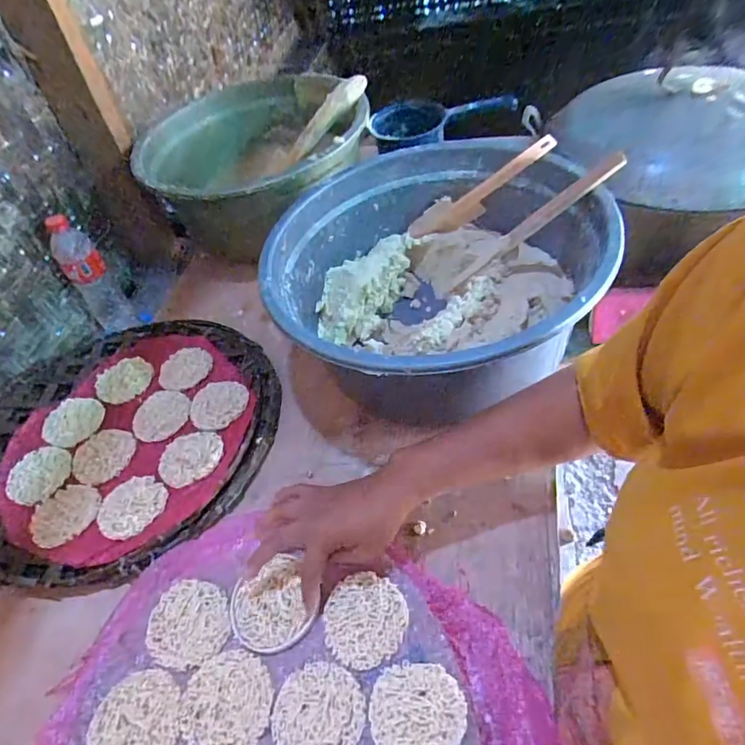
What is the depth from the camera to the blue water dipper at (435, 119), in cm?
90.6
